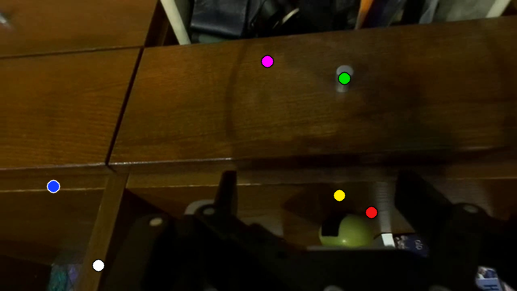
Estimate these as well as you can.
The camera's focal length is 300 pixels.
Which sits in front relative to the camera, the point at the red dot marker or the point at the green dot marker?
Should be the point at the green dot marker.
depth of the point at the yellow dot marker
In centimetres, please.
Approximately 22.8 centimeters.
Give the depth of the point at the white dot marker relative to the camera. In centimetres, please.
The depth is 19.6 centimeters.
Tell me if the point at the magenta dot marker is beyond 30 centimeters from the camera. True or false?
false
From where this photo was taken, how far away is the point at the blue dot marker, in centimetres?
Close to 23.4 centimeters.
